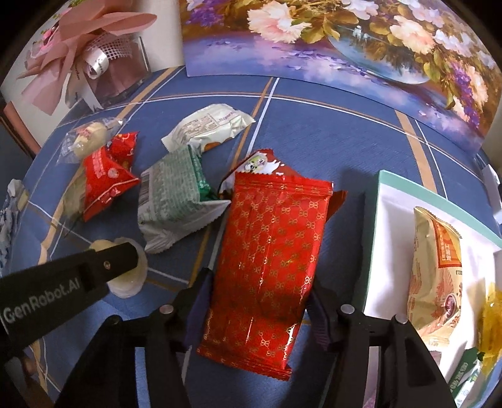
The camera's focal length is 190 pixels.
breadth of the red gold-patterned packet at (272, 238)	52 mm
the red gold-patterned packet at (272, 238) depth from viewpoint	101 mm
